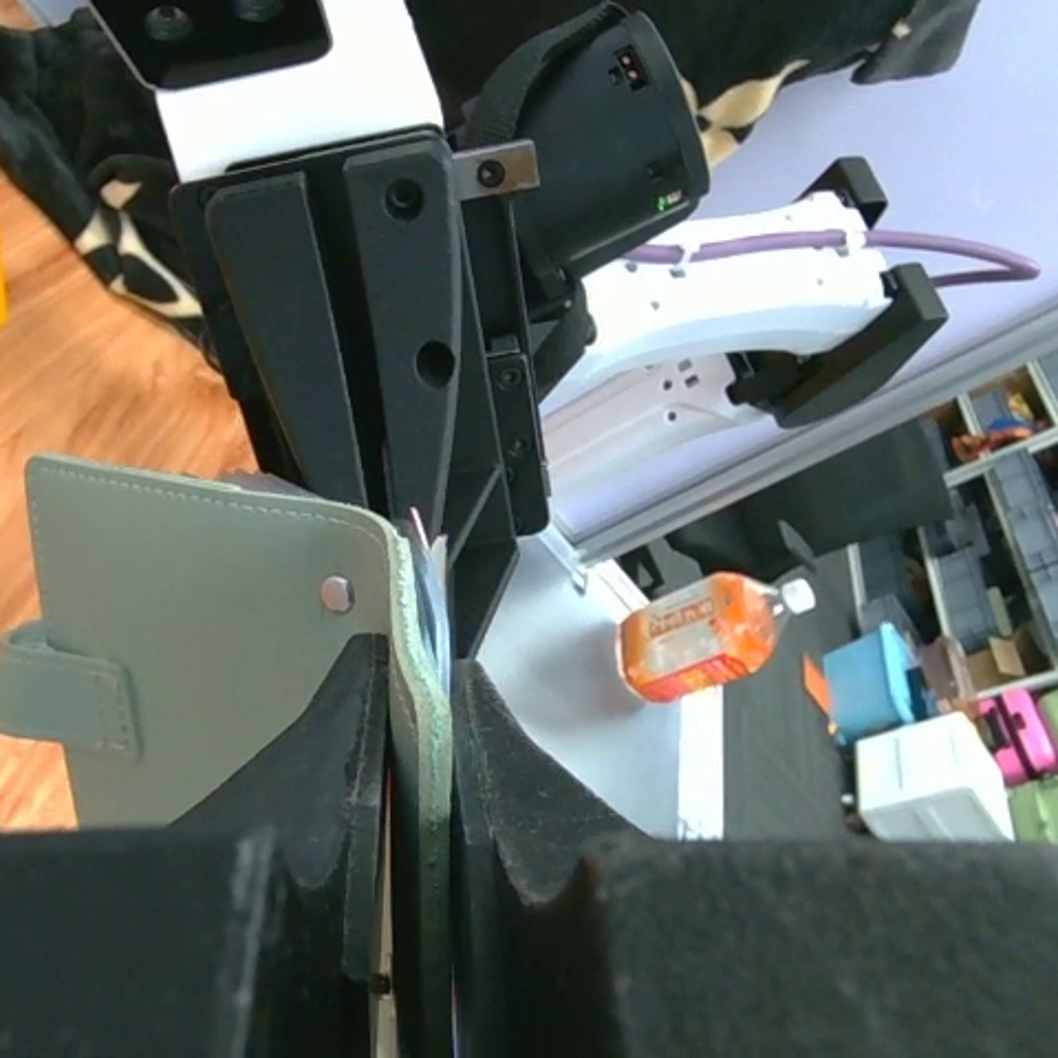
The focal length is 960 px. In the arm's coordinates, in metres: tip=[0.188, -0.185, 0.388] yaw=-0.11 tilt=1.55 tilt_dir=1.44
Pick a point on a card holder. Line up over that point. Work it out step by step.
Card holder: at (188, 620)
Going straight down, the gripper lands at: (157, 795)
Gap right in the picture ≈ -0.016 m, after correcting for the viewing angle (in raw pixels, the point is right of the landing spot)
Gap up in the picture ≈ 0.021 m
Picture right, in the arm's axes = (cos(yaw), sin(yaw)) = (cos(-0.11), sin(-0.11)) = (0.994, -0.110)
Picture up, in the arm's axes = (-sin(yaw), cos(yaw)) = (0.110, 0.994)
Move = gap right · picture right + gap up · picture up = -0.016 · (0.994, -0.110) + 0.021 · (0.110, 0.994) = (-0.014, 0.023) m
New position = tip + move = (0.188, -0.185) + (-0.014, 0.023) = (0.174, -0.162) m
Distance to move = √((-0.014)² + 0.023²) = 0.027 m
Lined up before the move (within 0.02 m)? 0.027 ≥ 0.02, so no
